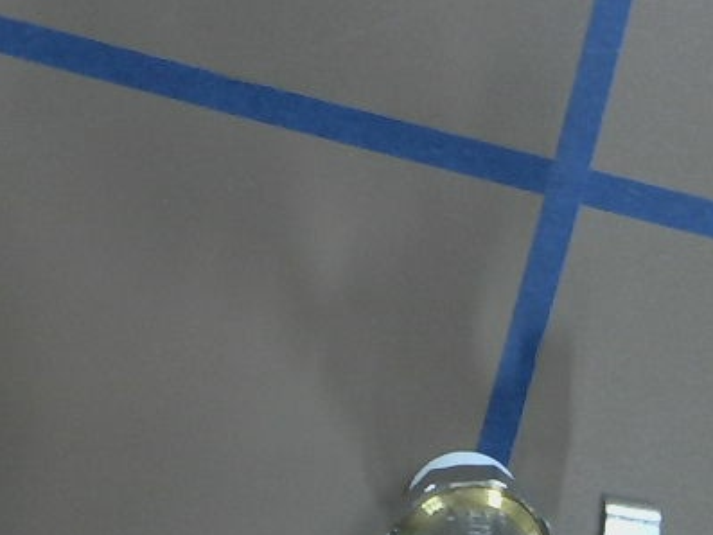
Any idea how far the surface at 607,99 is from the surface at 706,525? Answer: 12.3 cm
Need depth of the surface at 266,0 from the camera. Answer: 22.7 cm
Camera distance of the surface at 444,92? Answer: 22.5 cm
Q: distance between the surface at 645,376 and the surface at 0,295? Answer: 18.3 cm
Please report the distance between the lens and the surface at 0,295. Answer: 24.6 cm
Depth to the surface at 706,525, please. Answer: 23.1 cm
